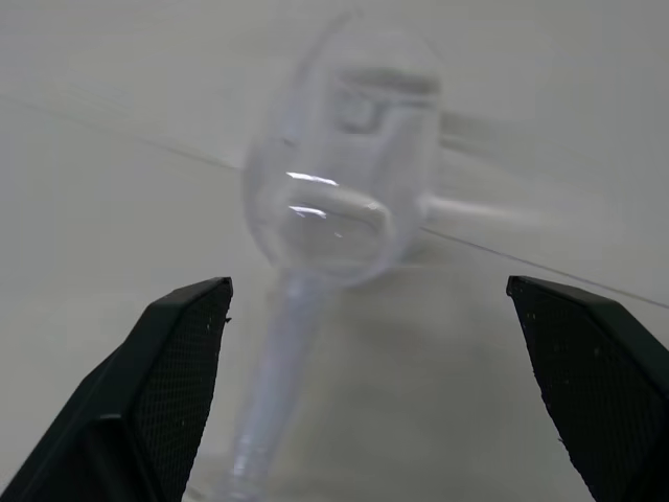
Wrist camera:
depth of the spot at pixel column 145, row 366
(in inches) 2.4 in
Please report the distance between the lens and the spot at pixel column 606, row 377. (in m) 0.066 m
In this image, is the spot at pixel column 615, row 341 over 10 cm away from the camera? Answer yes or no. no
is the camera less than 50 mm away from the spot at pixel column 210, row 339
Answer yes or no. no
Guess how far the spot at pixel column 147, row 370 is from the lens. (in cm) 6.0 cm
